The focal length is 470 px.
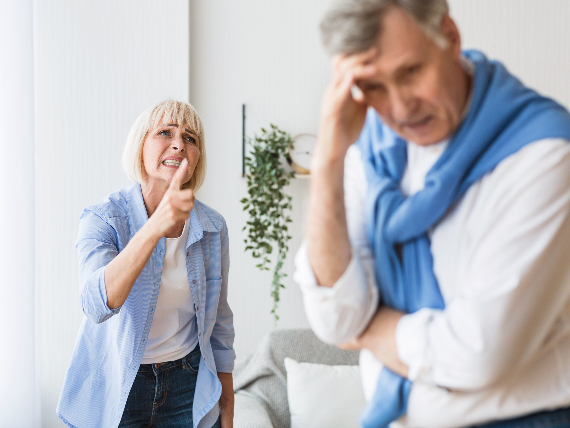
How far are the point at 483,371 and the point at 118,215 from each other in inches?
49.1

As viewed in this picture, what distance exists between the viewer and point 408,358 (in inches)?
28.4

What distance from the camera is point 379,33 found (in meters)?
0.69

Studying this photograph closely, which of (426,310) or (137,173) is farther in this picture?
(137,173)

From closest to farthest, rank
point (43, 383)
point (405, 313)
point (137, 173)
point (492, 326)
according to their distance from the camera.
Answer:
1. point (492, 326)
2. point (405, 313)
3. point (137, 173)
4. point (43, 383)

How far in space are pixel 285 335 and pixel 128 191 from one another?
4.81 ft

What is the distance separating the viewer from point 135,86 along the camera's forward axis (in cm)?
288

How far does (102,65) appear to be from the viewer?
9.25ft

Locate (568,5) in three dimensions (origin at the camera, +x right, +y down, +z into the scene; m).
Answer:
(1.93, -1.42, 3.19)

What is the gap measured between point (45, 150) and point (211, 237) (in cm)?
160

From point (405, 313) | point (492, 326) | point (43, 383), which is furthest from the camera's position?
point (43, 383)

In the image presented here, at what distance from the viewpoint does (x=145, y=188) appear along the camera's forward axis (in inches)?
66.7

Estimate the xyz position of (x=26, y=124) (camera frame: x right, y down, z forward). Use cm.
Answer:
(-127, -44, 231)

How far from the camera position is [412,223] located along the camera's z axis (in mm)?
751

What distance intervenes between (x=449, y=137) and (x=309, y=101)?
2490 mm

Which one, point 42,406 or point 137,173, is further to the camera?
point 42,406

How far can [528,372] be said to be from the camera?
0.70 metres

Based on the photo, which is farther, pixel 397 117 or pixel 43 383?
pixel 43 383

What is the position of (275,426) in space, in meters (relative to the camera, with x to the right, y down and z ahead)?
(-0.05, 1.14, 2.52)

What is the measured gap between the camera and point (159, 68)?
2.92m

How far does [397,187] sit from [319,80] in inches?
98.0

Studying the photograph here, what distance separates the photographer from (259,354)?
2.74 metres

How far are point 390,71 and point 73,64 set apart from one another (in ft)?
8.46
